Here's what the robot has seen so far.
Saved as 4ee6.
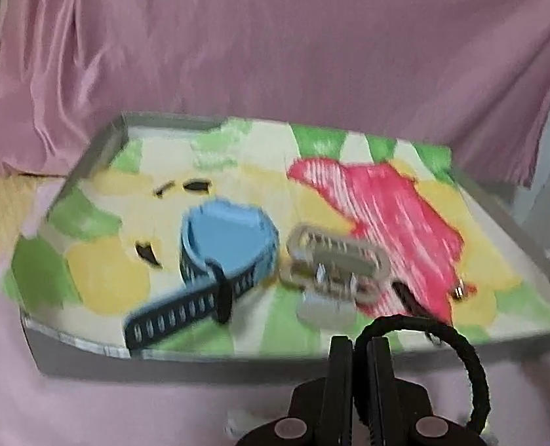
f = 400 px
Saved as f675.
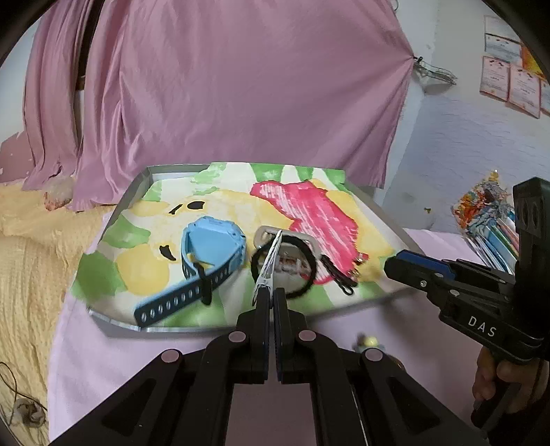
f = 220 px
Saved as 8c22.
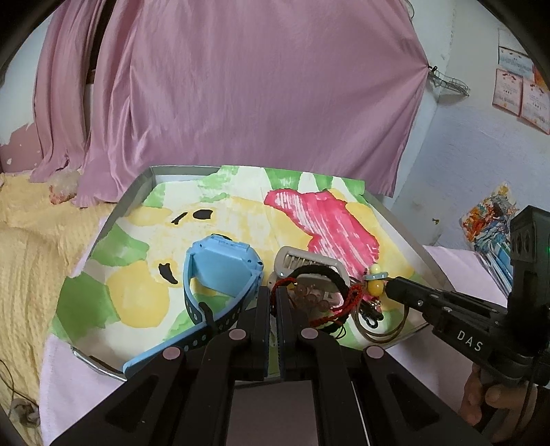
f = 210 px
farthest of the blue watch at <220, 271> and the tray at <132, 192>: tray
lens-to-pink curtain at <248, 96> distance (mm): 693
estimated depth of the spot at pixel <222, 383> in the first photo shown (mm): 177
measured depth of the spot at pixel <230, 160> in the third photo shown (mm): 829
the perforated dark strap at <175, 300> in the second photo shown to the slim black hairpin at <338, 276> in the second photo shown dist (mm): 158
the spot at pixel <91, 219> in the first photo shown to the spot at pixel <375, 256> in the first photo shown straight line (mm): 183
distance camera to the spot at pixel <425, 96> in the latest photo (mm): 794
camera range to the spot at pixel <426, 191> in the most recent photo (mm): 1030
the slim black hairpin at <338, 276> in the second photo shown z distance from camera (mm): 209
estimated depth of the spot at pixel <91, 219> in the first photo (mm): 246
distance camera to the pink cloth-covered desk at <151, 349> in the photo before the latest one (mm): 114
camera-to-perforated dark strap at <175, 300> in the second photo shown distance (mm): 112
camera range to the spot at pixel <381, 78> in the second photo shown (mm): 818
